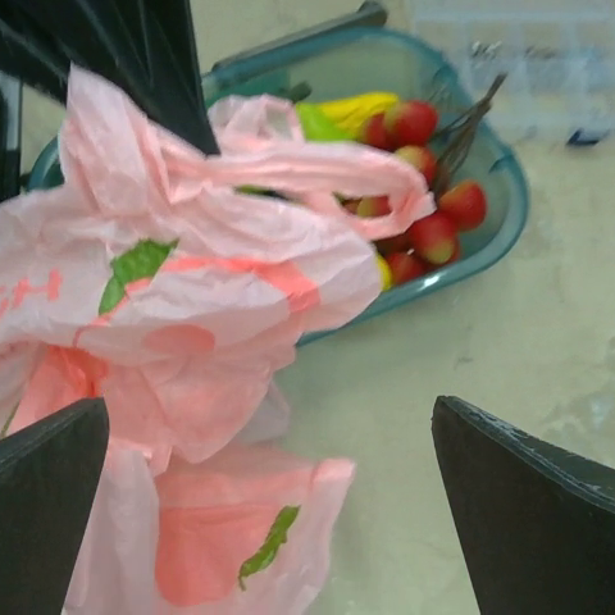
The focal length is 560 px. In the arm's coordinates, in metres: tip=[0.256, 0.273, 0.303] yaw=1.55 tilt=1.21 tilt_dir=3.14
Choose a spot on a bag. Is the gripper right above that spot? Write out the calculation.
Bag: at (142, 282)
Spot straight below the gripper: (283, 500)
Gap right in the image ≈ -0.038 m
Gap up in the image ≈ 0.040 m
Image right, in the arm's axes = (cos(yaw), sin(yaw)) = (cos(1.55), sin(1.55)) = (0.021, 1.000)
Image up, in the arm's axes = (-sin(yaw), cos(yaw)) = (-1.000, 0.021)
Move = gap right · image right + gap up · image up = -0.038 · (0.021, 1.000) + 0.040 · (-1.000, 0.021) = (-0.041, -0.037) m
Goal = tip + move = (0.256, 0.273) + (-0.041, -0.037) = (0.215, 0.236) m
Length of the move = √((-0.041)² + (-0.037)²) = 0.055 m
Lined up (within 0.02 m)? 0.055 ≥ 0.02, so no
